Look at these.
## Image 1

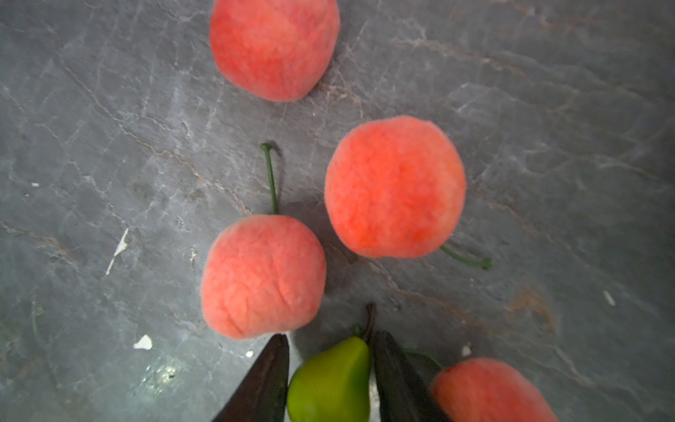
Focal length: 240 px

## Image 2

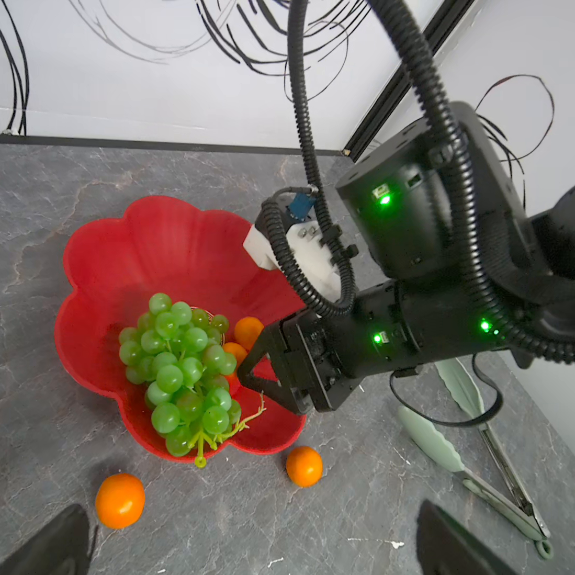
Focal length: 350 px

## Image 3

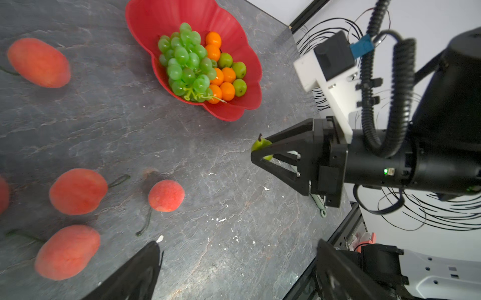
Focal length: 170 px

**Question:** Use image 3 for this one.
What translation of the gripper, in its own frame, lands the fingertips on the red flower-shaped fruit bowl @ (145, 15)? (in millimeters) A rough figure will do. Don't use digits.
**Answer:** left one hundred thirty-three millimetres, then up one hundred forty-five millimetres, then forward two hundred forty-five millimetres

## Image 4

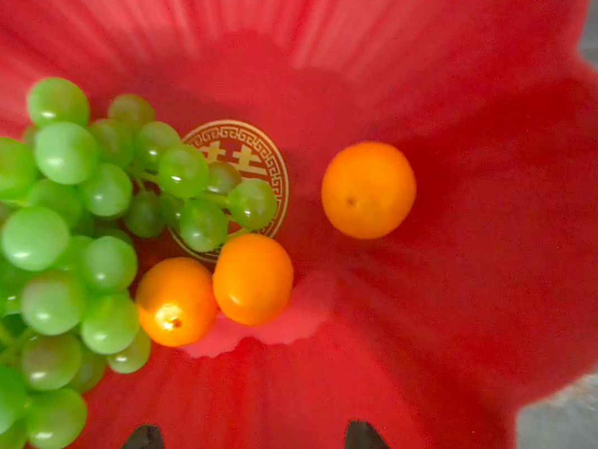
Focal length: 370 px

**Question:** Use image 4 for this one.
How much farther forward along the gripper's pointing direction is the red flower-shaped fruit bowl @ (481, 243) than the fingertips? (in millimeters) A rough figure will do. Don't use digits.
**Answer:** thirty-nine millimetres

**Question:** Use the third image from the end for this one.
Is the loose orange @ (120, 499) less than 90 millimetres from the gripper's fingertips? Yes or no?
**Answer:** no

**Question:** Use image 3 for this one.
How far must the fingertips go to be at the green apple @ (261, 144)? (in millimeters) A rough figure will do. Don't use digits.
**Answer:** one hundred forty-one millimetres

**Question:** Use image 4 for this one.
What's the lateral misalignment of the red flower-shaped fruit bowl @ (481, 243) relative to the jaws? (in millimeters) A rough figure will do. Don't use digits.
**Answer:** right seventy-three millimetres

